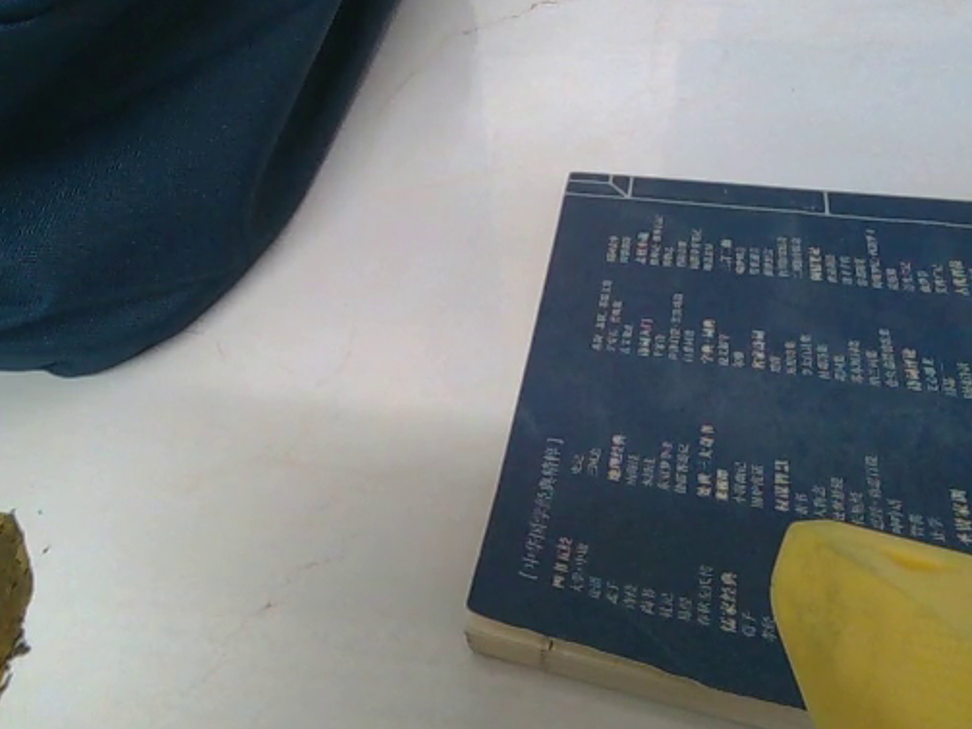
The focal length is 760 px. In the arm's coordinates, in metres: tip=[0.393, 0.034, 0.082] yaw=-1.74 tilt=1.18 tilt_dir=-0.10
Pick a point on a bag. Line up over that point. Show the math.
Bag: at (84, 70)
Spot straight below the gripper: (454, 686)
Offset right in the picture ≈ -0.074 m
Offset up in the picture ≈ 0.115 m
Picture right, in the arm's axes = (cos(yaw), sin(yaw)) = (cos(-1.74), sin(-1.74)) = (-0.168, -0.986)
Picture up, in the arm's axes = (-sin(yaw), cos(yaw)) = (0.986, -0.168)
Move = offset right × picture right + offset up × picture up = -0.074 × (-0.168, -0.986) + 0.115 × (0.986, -0.168) = (0.126, 0.054) m
Target = tip + move = (0.393, 0.034) + (0.126, 0.054) = (0.519, 0.088) m
Length of the move = √(0.126² + 0.054²) = 0.137 m
Lined up before moving (within 0.02 m)? 0.137 ≥ 0.02, so no
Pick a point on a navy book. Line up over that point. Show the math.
Navy book: at (779, 418)
Spot straight below the gripper: (454, 686)
Offset right in the picture ≈ 0.070 m
Offset up in the picture ≈ 0.046 m
Picture right, in the arm's axes = (cos(yaw), sin(yaw)) = (cos(-1.74), sin(-1.74)) = (-0.168, -0.986)
Picture up, in the arm's axes = (-sin(yaw), cos(yaw)) = (0.986, -0.168)
Move = offset right × picture right + offset up × picture up = 0.070 × (-0.168, -0.986) + 0.046 × (0.986, -0.168) = (0.034, -0.077) m
Target = tip + move = (0.393, 0.034) + (0.034, -0.077) = (0.427, -0.043) m
Length of the move = √(0.034² + (-0.077)²) = 0.084 m
Lined up before moving (within 0.02 m)? 0.084 ≥ 0.02, so no
